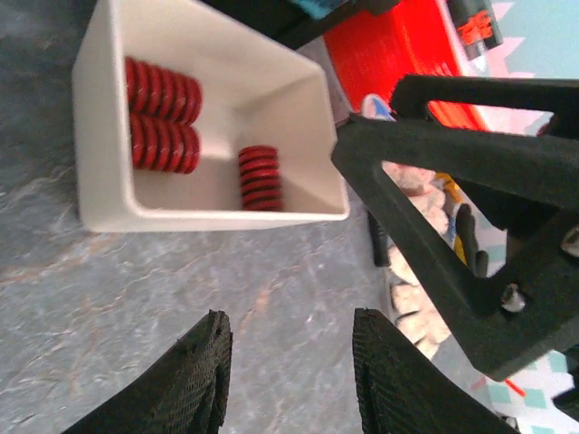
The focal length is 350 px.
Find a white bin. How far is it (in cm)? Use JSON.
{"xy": [264, 90], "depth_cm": 25.2}
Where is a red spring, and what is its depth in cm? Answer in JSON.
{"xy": [159, 92], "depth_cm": 18.9}
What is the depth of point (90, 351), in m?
0.17
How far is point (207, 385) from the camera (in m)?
0.07
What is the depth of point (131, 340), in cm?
18.3
